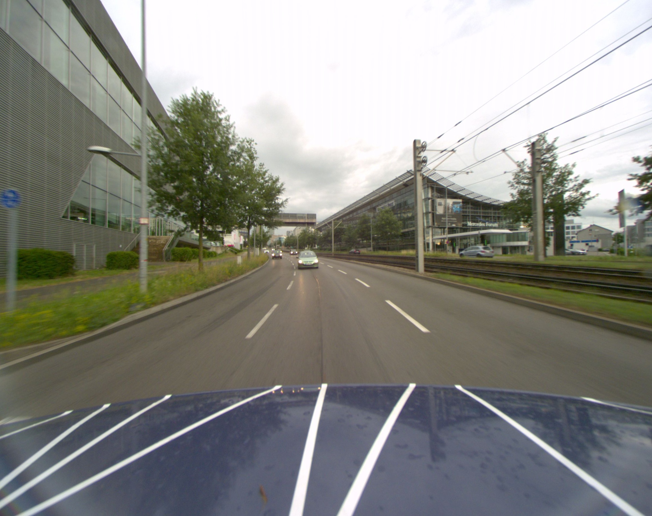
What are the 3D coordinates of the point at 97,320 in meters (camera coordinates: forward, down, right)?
(5.93, 1.40, -5.19)

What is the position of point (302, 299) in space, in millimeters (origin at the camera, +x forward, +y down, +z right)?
(9107, 1433, -805)

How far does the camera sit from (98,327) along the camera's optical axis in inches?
224

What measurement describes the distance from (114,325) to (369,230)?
2901 inches

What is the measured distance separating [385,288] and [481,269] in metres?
8.60

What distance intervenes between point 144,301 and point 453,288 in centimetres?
1039

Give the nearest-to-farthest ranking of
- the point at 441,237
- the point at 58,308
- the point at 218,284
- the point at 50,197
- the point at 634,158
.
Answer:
the point at 58,308 → the point at 218,284 → the point at 50,197 → the point at 634,158 → the point at 441,237

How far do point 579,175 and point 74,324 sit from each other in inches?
1452

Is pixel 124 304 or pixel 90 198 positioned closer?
pixel 124 304

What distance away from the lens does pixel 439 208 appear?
67838mm

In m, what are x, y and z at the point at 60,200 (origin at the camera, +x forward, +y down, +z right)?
(17.23, -3.84, -17.67)

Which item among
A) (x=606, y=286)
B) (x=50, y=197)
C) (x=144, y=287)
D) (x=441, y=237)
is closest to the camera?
(x=144, y=287)

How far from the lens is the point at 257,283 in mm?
13980

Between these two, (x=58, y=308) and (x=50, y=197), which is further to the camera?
(x=50, y=197)

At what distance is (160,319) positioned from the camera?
23.3 ft

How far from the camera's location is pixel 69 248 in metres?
18.2

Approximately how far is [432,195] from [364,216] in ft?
61.8

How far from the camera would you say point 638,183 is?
20475 mm

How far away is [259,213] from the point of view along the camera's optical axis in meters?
28.6

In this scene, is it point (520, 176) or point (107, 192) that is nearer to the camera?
point (107, 192)

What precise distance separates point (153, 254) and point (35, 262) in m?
16.1

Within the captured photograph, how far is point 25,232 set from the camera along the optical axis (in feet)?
47.8

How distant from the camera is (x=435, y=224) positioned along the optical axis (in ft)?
224
